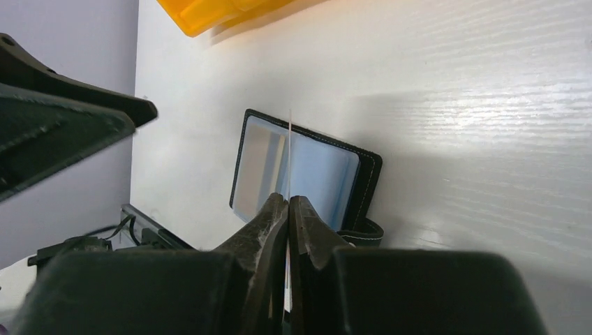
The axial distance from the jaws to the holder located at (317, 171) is 5.6 cm.
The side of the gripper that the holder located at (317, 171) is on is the right.
